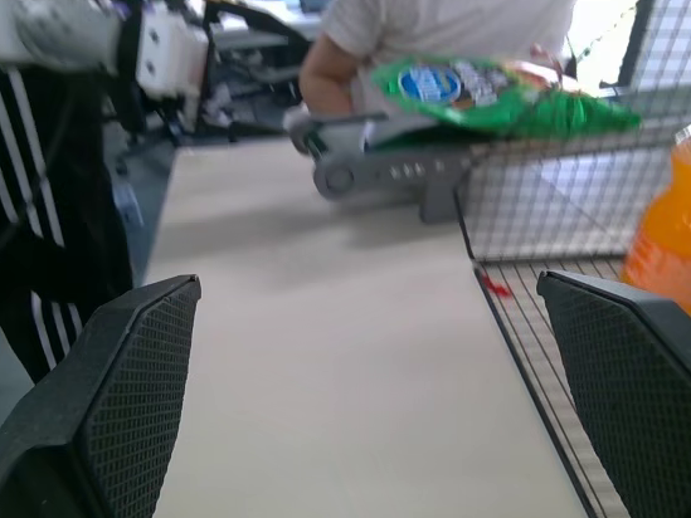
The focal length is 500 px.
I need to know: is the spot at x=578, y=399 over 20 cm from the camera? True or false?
false
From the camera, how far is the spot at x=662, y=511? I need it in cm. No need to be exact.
7 cm or so.
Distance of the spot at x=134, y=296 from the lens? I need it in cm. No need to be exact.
It's roughly 8 cm from the lens.
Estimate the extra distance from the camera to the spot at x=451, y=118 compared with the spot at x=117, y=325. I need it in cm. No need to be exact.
35 cm.
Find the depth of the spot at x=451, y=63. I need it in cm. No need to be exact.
Maybe 45 cm.
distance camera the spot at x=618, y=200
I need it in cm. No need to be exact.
The depth is 45 cm.
